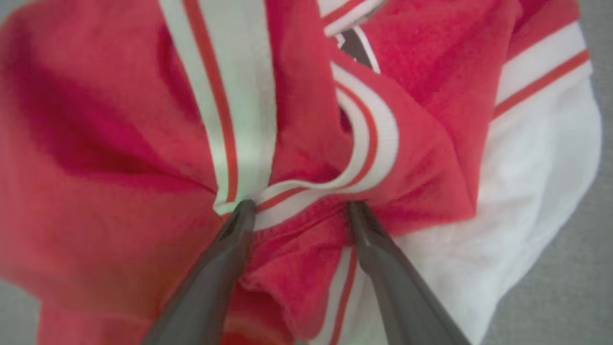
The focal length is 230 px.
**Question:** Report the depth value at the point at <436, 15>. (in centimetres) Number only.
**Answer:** 8.1

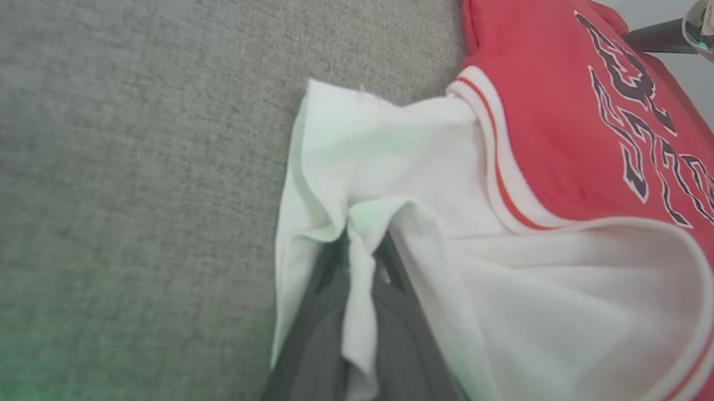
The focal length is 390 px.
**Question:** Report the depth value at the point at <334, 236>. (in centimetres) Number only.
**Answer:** 8.6

